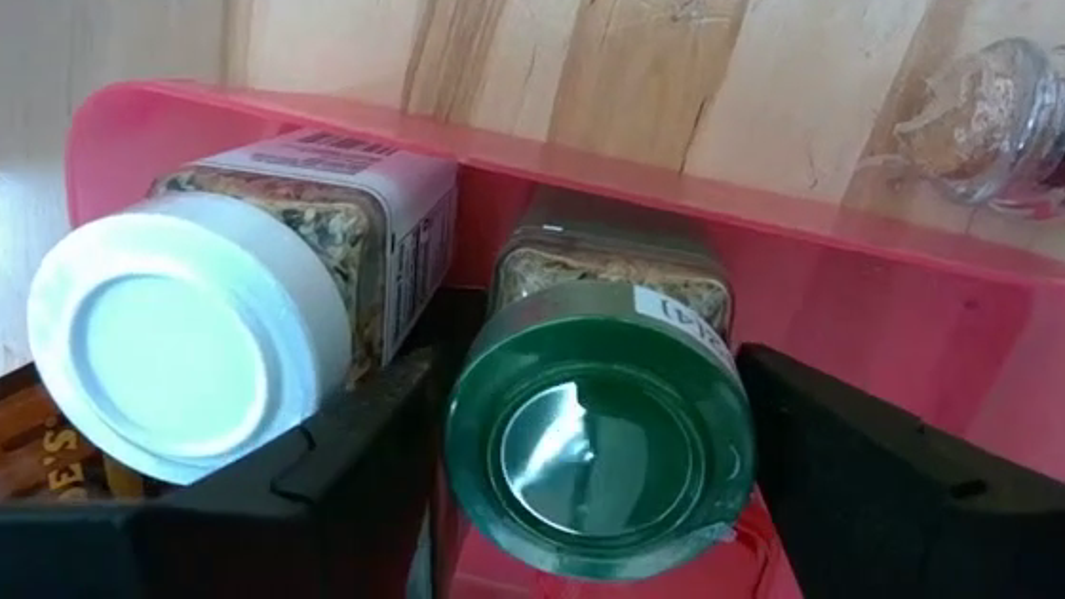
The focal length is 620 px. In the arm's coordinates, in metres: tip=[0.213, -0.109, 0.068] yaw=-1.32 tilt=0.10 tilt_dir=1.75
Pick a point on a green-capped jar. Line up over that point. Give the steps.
Green-capped jar: pixel (601, 457)
Where the gripper would land: (590, 369)
Error right in the picture ≈ 0.001 m
Error up in the picture ≈ 0.001 m
Picture right, in the arm's axes = (cos(yaw), sin(yaw)) = (cos(-1.32), sin(-1.32)) = (0.248, -0.969)
Picture up, in the arm's axes = (-sin(yaw), cos(yaw)) = (0.969, 0.248)
Move = error right × picture right + error up × picture up = 0.001 × (0.248, -0.969) + 0.001 × (0.969, 0.248) = (0.001, -0.001) m
Target = tip + move = (0.213, -0.109) + (0.001, -0.001) = (0.214, -0.110) m
Distance to move = √(0.001² + (-0.001)²) = 0.001 m
Lined up before the move (within 0.02 m)? 0.001 < 0.02, so yes
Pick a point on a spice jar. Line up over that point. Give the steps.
Spice jar: pixel (1016, 135)
Where the gripper would land: (590, 369)
Error right in the picture ≈ 0.091 m
Error up in the picture ≈ 0.036 m
Picture right, in the arm's axes = (cos(yaw), sin(yaw)) = (cos(-1.32), sin(-1.32)) = (0.248, -0.969)
Picture up, in the arm's axes = (-sin(yaw), cos(yaw)) = (0.969, 0.248)
Move = error right × picture right + error up × picture up = 0.091 × (0.248, -0.969) + 0.036 × (0.969, 0.248) = (0.057, -0.079) m
Target = tip + move = (0.213, -0.109) + (0.057, -0.079) = (0.270, -0.188) m
Distance to move = √(0.057² + (-0.079)²) = 0.097 m
Lined up before the move (within 0.02 m)? 0.097 ≥ 0.02, so no
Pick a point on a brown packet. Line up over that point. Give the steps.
Brown packet: pixel (6, 449)
Where the gripper would land: (590, 369)
Error right in the picture ≈ -0.097 m
Error up in the picture ≈ -0.009 m
Picture right, in the arm's axes = (cos(yaw), sin(yaw)) = (cos(-1.32), sin(-1.32)) = (0.248, -0.969)
Picture up, in the arm's axes = (-sin(yaw), cos(yaw)) = (0.969, 0.248)
Move = error right × picture right + error up × picture up = -0.097 × (0.248, -0.969) + (-0.009) × (0.969, 0.248) = (-0.033, 0.092) m
Target = tip + move = (0.213, -0.109) + (-0.033, 0.092) = (0.180, -0.017) m
Distance to move = √((-0.033)² + 0.092²) = 0.098 m
Lined up before the move (within 0.02 m)? 0.098 ≥ 0.02, so no
